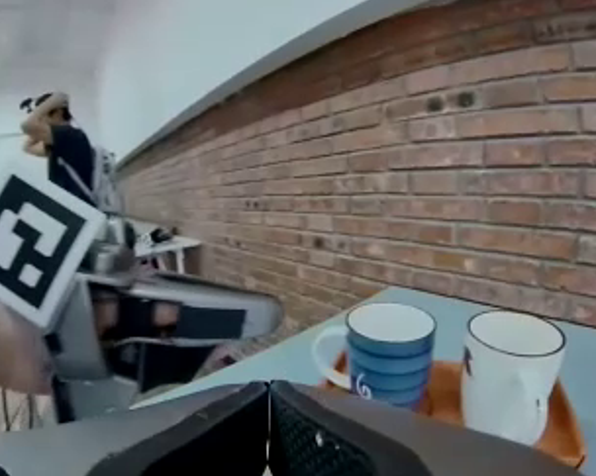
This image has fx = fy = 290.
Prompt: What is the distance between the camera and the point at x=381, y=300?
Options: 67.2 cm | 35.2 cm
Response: 67.2 cm

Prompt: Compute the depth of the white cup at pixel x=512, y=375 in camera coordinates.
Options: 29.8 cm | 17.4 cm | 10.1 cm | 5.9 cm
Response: 17.4 cm

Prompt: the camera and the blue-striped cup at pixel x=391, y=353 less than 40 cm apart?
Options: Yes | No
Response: Yes

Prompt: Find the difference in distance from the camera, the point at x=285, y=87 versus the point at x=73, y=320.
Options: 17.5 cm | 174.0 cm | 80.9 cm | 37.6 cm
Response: 80.9 cm

